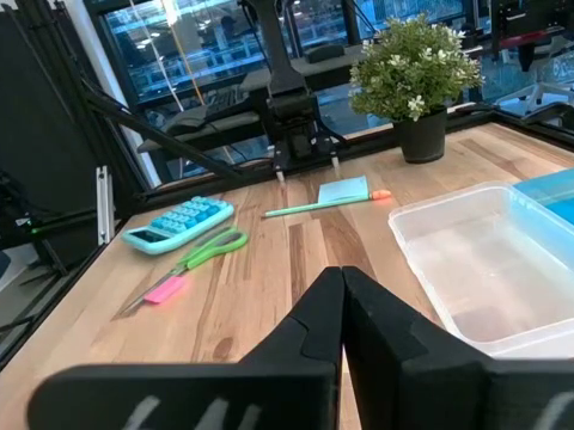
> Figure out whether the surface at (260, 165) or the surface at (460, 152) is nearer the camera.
Depth-wise, of the surface at (460, 152) and the surface at (260, 165), the nearer is the surface at (460, 152).
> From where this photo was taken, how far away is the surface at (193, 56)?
The surface at (193, 56) is at a depth of 140.3 in.
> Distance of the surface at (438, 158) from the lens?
The camera is separated from the surface at (438, 158) by 24.7 in.
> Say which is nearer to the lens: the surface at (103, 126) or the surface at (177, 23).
Looking at the surface at (103, 126) and the surface at (177, 23), the camera sits closer to the surface at (103, 126).
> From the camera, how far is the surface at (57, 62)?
The distance from the camera to the surface at (57, 62) comes out to 26.3 in.
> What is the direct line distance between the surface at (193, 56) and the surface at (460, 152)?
The surface at (460, 152) lies at a distance from the surface at (193, 56) of about 134.8 in.
